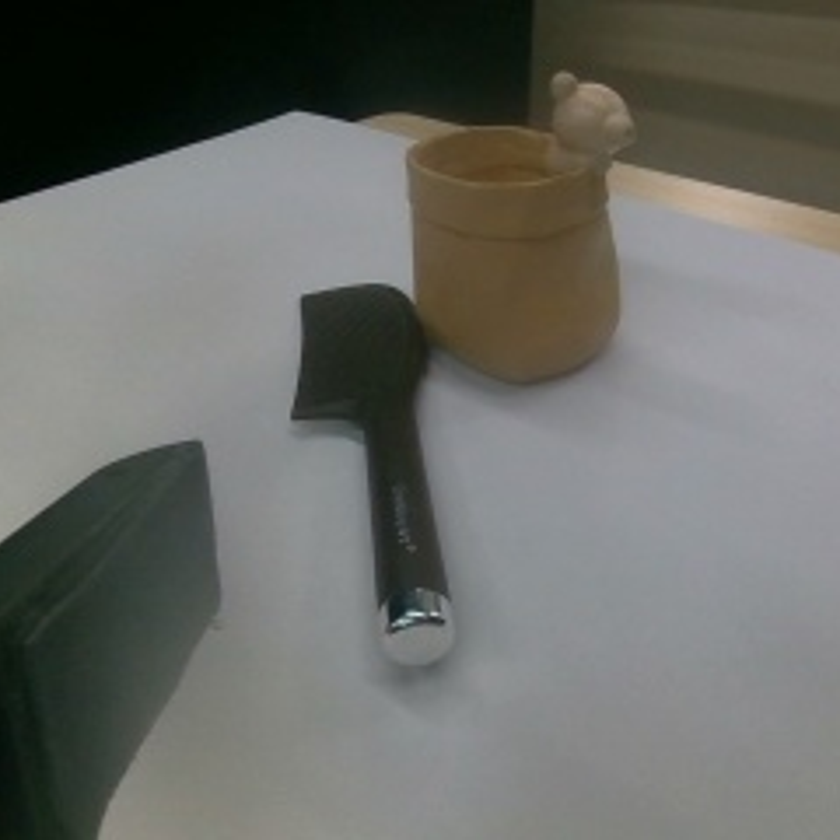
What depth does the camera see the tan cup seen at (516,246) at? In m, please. 0.264 m.
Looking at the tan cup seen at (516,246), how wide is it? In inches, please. 3.0 in.
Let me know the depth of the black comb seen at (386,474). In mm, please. 235 mm.
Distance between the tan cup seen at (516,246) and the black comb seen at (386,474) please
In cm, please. 9.2 cm.
